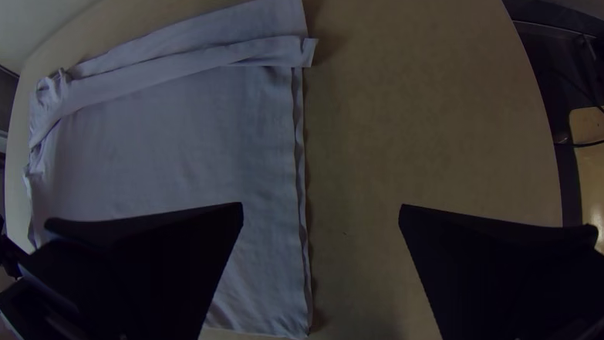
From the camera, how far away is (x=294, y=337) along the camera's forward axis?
0.246 meters

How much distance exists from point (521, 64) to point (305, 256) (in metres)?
0.362

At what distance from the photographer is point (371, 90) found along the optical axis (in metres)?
0.265

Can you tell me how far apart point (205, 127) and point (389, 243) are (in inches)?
9.15

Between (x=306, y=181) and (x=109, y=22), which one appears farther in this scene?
(x=109, y=22)

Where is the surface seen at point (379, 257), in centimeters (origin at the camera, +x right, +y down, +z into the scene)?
(7.5, 8.9, 24.8)

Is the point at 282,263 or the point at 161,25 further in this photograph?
the point at 161,25

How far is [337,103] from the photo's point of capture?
269mm

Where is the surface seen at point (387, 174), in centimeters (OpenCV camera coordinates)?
(8.5, 0.5, 25.5)

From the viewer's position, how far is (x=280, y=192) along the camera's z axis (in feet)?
0.872

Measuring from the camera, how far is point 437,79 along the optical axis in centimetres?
25.6

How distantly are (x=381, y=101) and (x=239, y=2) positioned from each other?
23.4 centimetres

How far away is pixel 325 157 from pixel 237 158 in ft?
0.306

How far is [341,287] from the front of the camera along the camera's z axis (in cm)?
25.1

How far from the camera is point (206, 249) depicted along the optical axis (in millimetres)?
83

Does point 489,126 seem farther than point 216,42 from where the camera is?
No

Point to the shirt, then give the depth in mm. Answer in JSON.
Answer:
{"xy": [169, 145], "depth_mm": 288}

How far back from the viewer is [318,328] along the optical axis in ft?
0.817
